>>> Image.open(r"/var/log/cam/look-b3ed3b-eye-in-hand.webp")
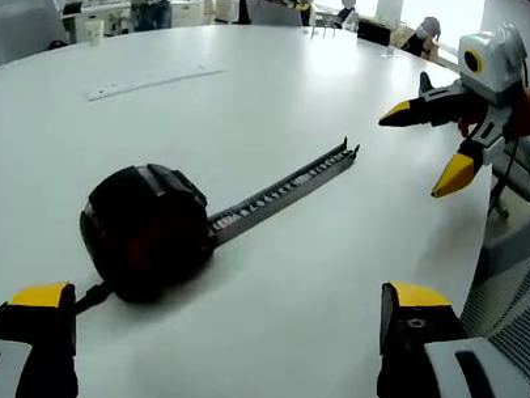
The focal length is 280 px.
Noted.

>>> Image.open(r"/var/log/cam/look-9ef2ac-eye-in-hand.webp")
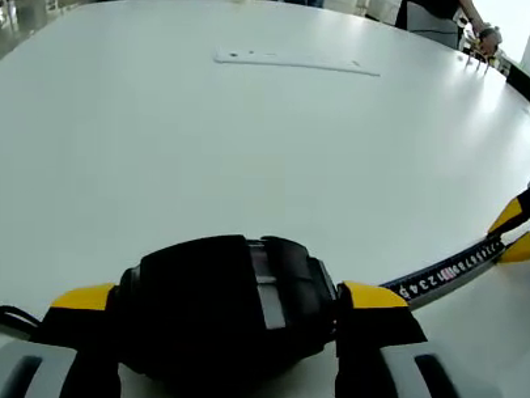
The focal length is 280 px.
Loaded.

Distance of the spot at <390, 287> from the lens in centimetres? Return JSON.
{"result_cm": 17.6}
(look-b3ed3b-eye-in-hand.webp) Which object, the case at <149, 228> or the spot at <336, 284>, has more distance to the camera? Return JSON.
{"result": "spot at <336, 284>"}
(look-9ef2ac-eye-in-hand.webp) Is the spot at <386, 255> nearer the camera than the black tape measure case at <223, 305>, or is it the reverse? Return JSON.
{"result": "black tape measure case at <223, 305>"}
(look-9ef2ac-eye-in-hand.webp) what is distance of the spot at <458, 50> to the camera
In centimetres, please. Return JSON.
{"result_cm": 111.0}
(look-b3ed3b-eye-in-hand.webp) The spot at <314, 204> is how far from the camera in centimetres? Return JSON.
{"result_cm": 29.1}
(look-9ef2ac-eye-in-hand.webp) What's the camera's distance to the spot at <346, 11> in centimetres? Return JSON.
{"result_cm": 316.7}
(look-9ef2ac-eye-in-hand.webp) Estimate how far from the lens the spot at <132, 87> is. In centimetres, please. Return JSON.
{"result_cm": 29.5}
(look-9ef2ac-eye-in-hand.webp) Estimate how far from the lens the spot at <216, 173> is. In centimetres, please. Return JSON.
{"result_cm": 22.6}
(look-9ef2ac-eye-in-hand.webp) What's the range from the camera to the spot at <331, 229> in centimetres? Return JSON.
{"result_cm": 20.8}
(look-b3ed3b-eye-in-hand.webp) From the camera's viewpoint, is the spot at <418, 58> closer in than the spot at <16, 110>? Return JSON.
{"result": false}
